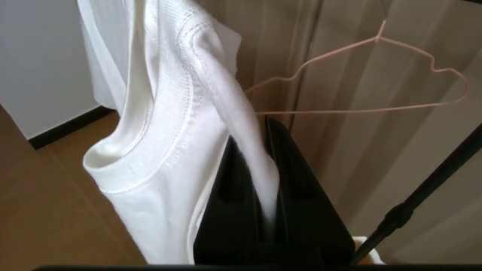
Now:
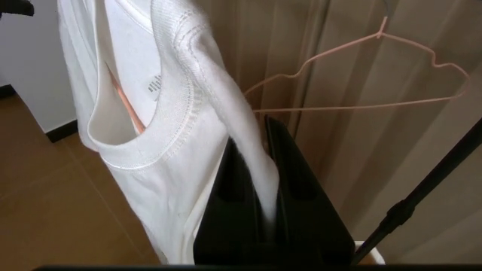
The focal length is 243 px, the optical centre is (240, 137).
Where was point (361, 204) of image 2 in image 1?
[355, 205]
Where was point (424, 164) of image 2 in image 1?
[416, 165]
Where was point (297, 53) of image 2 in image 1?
[289, 55]
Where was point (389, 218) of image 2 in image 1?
[388, 221]
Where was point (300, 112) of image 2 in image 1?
[292, 115]
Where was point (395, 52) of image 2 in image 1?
[386, 54]
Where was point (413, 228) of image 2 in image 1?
[406, 227]
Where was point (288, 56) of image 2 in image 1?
[280, 59]
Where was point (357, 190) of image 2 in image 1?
[350, 191]
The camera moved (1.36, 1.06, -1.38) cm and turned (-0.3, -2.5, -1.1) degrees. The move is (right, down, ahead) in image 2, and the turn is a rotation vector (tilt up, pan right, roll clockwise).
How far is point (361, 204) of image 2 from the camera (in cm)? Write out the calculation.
Match in image 1: (355, 205)
Lens distortion: small
Without the rotation = (355, 205) rotated by (0.3, 2.5, 1.1) degrees = (367, 207)
Disparity in x = 367 - 361 = 6 px, too small to triangulate
Estimated depth: about 108.4 cm
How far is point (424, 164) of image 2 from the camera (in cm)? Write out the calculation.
Match in image 1: (416, 165)
Lens distortion: small
Without the rotation = (416, 165) rotated by (0.3, 2.5, 1.1) degrees = (432, 168)
Disparity in x = 432 - 424 = 8 px, too small to triangulate
Estimated depth: about 78.5 cm
